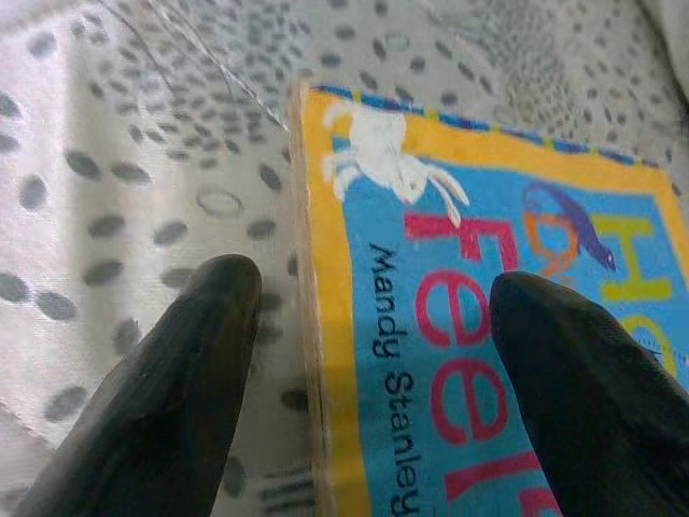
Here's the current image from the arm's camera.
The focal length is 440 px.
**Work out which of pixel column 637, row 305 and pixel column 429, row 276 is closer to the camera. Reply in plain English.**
Pixel column 429, row 276.

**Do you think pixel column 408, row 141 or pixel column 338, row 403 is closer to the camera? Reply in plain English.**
Looks like pixel column 338, row 403.

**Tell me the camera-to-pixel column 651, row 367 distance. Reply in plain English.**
That's 63 mm.

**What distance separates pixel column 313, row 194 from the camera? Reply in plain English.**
110 mm, roughly.

